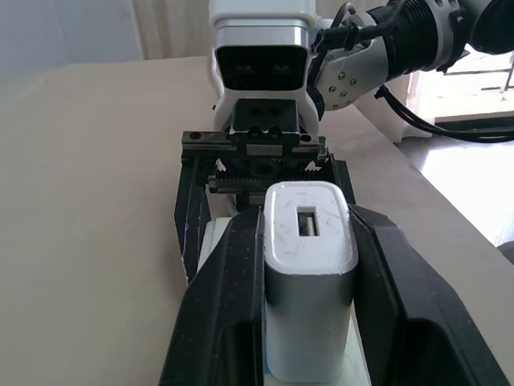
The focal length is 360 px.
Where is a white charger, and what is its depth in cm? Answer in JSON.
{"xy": [309, 291], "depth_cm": 8.0}
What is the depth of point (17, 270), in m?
0.199
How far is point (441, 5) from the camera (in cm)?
24.0
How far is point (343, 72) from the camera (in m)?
0.253
